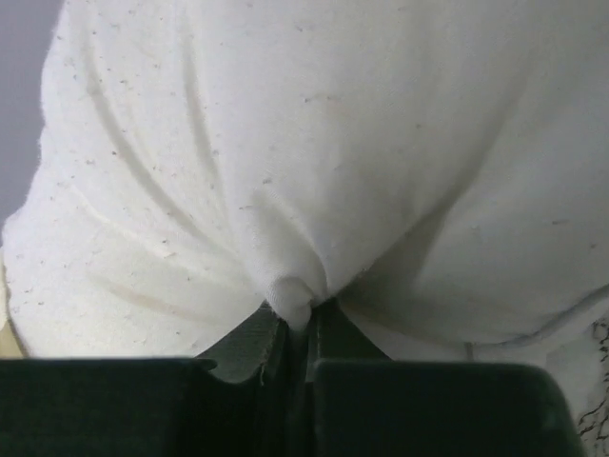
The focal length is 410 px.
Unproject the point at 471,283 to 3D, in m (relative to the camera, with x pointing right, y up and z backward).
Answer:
(0.054, -0.018, -0.129)

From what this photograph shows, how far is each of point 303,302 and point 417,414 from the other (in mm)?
81

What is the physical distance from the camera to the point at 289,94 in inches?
4.40

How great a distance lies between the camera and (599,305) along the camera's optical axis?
0.472 ft

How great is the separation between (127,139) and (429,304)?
117mm

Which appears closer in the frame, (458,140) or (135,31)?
(458,140)

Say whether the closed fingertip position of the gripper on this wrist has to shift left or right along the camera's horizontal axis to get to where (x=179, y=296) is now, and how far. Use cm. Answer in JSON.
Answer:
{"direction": "left", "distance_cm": 4.6}

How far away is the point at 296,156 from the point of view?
4.52 inches

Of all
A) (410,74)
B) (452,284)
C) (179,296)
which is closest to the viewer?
(410,74)

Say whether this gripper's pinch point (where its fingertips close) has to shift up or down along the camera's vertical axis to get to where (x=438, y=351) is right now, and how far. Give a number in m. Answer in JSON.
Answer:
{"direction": "down", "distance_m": 0.022}

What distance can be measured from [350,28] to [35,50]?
0.385 metres

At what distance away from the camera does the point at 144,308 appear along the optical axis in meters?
0.159

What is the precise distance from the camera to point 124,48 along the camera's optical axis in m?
0.138

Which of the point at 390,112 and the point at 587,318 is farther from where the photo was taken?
the point at 587,318

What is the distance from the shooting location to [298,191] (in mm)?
117

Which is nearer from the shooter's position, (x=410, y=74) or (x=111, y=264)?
(x=410, y=74)

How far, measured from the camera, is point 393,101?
10.8cm

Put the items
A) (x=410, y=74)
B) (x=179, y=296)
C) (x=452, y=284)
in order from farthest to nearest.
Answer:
(x=179, y=296) → (x=452, y=284) → (x=410, y=74)

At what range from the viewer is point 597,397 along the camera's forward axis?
0.159 metres

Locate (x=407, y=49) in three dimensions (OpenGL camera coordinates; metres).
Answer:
(0.026, 0.045, -0.104)

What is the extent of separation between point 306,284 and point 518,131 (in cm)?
7.4

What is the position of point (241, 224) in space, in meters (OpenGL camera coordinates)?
(-0.018, 0.001, -0.123)

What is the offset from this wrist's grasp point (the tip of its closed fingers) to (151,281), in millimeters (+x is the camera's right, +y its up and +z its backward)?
(-57, 1, -6)

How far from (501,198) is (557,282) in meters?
0.040

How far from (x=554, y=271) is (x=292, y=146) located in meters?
0.095

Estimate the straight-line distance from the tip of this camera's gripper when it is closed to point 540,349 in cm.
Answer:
9.2

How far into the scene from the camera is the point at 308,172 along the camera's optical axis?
0.115 m
